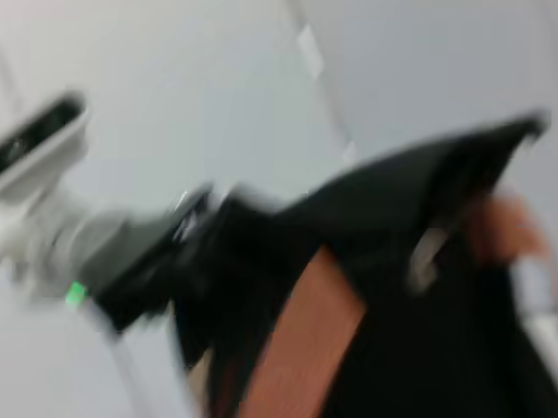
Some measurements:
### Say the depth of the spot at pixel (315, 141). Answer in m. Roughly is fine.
0.94 m.

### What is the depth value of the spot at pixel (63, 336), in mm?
831 mm.

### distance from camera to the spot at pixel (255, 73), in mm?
913 mm.

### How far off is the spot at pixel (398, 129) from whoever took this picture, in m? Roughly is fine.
0.82 m.

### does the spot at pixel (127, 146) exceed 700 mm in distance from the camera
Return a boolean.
True

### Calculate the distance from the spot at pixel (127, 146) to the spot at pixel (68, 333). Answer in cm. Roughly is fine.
25 cm.

